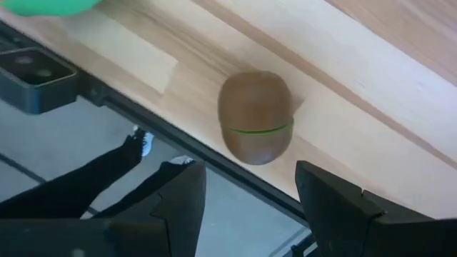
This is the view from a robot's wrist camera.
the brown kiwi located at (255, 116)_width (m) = 0.050
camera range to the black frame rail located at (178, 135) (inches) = 8.4
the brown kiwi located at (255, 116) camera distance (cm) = 14.4
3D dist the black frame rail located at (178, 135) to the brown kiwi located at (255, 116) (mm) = 94
